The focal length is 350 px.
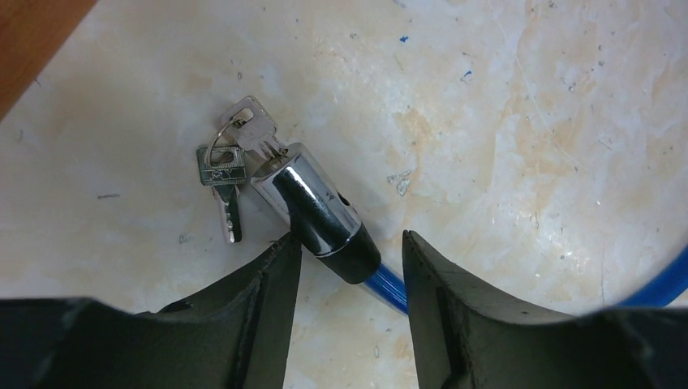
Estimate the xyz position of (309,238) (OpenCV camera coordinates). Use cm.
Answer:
(-1.5, 1.7, 13.4)

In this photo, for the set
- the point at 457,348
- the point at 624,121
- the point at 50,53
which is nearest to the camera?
the point at 457,348

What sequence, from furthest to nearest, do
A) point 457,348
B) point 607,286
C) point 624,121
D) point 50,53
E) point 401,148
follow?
1. point 607,286
2. point 624,121
3. point 401,148
4. point 50,53
5. point 457,348

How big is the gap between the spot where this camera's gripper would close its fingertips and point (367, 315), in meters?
0.048

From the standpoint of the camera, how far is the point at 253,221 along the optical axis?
0.147 m

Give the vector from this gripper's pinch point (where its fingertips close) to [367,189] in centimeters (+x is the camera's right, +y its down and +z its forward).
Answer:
(0.8, -2.2, 0.8)

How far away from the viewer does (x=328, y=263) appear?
0.141 m

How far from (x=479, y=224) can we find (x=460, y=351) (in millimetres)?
122

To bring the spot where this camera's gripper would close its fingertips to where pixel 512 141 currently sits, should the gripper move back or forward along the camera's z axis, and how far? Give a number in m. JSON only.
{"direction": "forward", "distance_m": 0.023}

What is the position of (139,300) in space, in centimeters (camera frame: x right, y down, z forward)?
(-8.6, 4.3, 14.2)

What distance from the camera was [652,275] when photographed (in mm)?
223

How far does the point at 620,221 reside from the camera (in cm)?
20.5

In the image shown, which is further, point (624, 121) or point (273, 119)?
point (624, 121)

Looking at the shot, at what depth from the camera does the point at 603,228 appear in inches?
7.97

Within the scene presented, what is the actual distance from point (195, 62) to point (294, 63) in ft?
0.119

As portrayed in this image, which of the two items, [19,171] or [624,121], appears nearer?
[19,171]

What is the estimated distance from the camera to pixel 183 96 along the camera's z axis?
0.427 ft

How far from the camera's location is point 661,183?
0.207 meters

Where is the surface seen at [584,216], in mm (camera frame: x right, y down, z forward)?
(133, 13, 196)

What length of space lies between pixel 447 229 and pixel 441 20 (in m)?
0.096

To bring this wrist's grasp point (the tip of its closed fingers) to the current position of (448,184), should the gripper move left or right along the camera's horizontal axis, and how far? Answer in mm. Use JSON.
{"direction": "right", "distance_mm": 47}

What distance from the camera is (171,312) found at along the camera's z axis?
2.66 inches

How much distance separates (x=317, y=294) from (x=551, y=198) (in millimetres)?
133

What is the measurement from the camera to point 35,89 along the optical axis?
0.387ft

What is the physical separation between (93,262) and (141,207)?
28 mm

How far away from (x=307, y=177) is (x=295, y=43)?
0.054 meters

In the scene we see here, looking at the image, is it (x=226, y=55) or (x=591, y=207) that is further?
(x=591, y=207)
